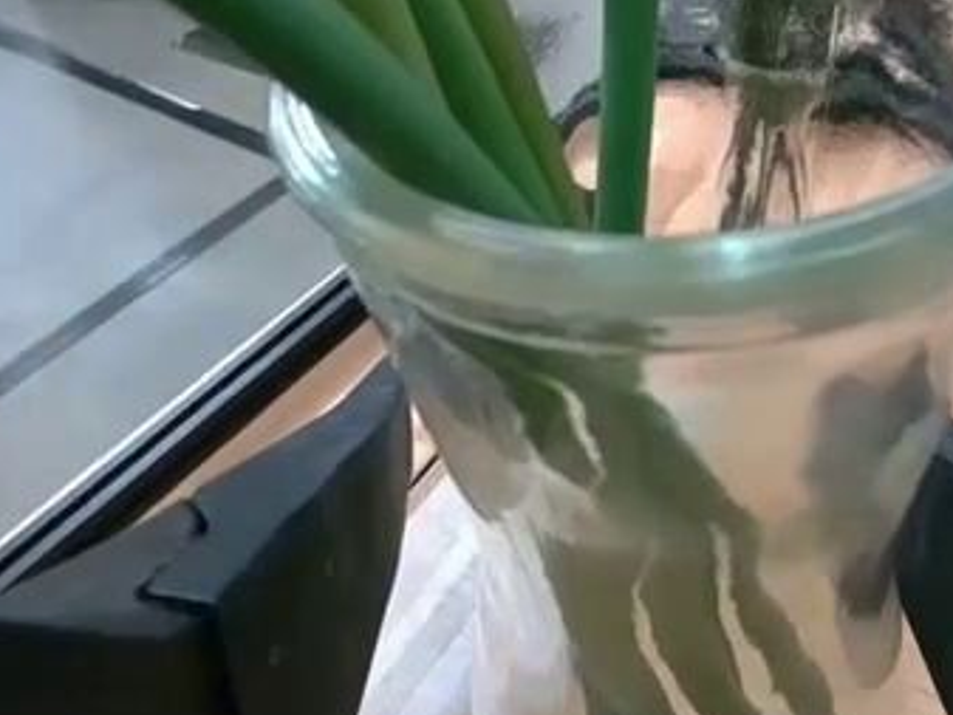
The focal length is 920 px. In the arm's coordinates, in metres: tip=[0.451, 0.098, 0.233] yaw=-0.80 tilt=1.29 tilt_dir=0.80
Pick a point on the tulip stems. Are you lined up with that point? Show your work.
Tulip stems: pixel (479, 18)
Going straight down, the gripper lands: below the image
Offset right in the image ≈ -0.013 m
Offset up in the image ≈ -0.001 m
Image right, in the arm's axes = (cos(yaw), sin(yaw)) = (cos(-0.80), sin(-0.80)) = (0.697, -0.717)
Image up, in the arm's axes = (-sin(yaw), cos(yaw)) = (0.717, 0.697)
Move = offset right × image right + offset up × image up = -0.013 × (0.697, -0.717) + (-0.001) × (0.717, 0.697) = (-0.010, 0.009) m
Target = tip + move = (0.451, 0.098) + (-0.010, 0.009) = (0.441, 0.107) m
Length of the move = √((-0.010)² + 0.009²) = 0.013 m
Lined up (within 0.02 m)? 0.013 < 0.02, so yes
